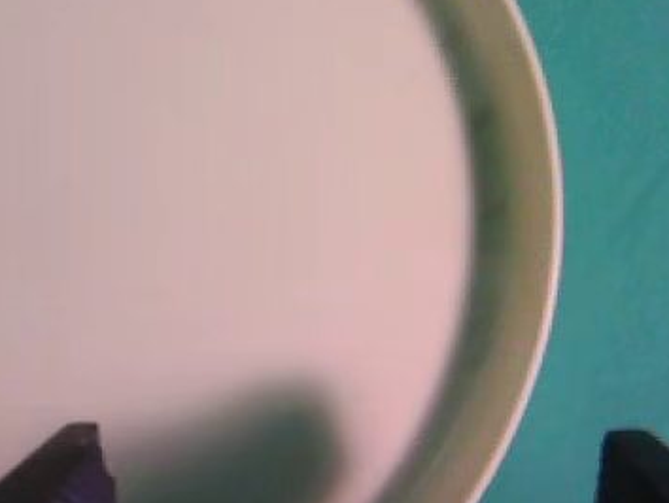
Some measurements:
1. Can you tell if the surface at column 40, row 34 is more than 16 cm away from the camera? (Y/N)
Y.
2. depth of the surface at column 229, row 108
Approximately 21.5 cm.
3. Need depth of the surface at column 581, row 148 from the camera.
Approximately 21.6 cm.
